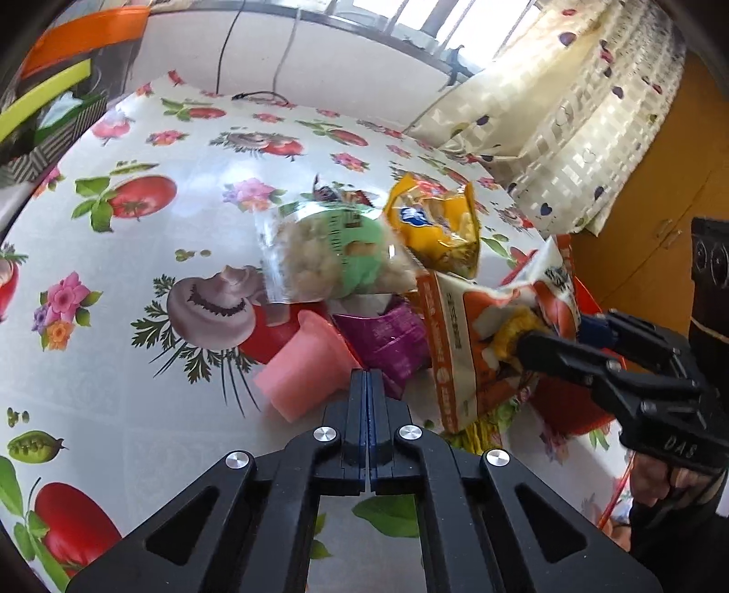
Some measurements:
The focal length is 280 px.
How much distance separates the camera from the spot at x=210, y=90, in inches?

15.9 in

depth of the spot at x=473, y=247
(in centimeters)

22.2 cm

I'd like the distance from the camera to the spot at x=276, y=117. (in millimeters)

367 mm

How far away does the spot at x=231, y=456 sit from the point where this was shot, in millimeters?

65 mm

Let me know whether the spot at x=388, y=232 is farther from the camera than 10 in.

no

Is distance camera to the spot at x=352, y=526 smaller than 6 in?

yes

